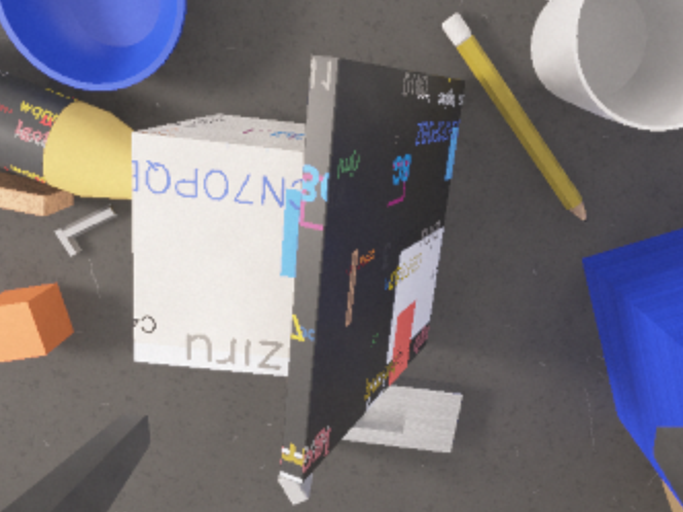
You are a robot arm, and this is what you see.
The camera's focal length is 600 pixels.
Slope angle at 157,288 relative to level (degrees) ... 0
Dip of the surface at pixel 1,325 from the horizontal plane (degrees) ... 0
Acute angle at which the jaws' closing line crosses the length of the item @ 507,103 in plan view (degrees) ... 52
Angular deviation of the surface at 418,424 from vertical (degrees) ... 89
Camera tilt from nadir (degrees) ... 16
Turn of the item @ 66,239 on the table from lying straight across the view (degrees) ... 26
